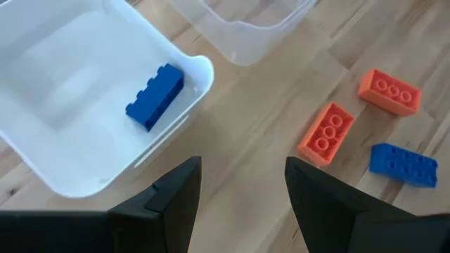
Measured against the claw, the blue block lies left.
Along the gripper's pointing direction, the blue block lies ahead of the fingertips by 4.5 in.
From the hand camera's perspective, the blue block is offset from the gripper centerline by 0.4 in up.
